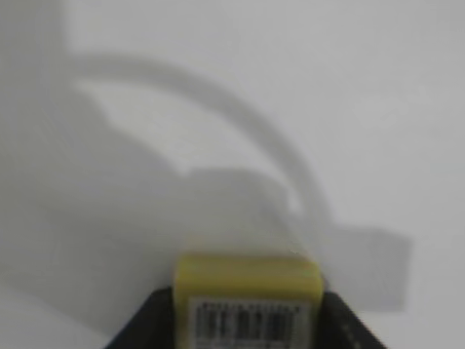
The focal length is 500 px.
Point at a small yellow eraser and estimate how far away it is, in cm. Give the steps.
Location: (247, 307)
Edge pixels: (174, 307), (317, 313)
Size in the image = √((317 - 174)² + (313 - 307)²) = 143 px
True size ≈ 3.1 cm
Depth = focal length × true size / size in the image = 500 × 3.1 / 143 = 10.8 cm
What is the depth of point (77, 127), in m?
0.104
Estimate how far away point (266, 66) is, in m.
0.101
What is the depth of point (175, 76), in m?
0.101
